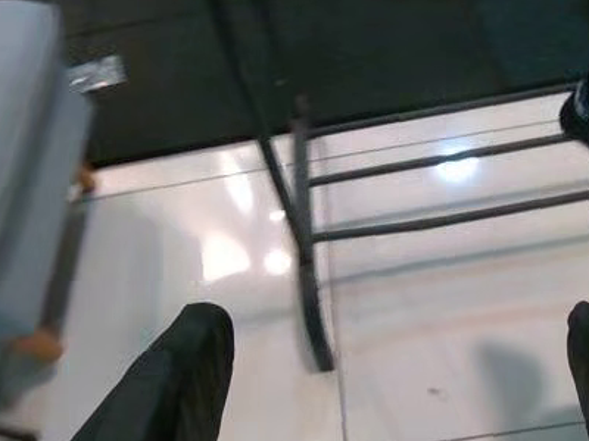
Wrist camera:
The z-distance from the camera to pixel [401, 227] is 822 millimetres.
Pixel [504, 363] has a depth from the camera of 792 millimetres.
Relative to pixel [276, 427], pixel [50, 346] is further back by 131 millimetres.
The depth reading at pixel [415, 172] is 1027 millimetres.
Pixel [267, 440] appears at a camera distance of 814 millimetres.
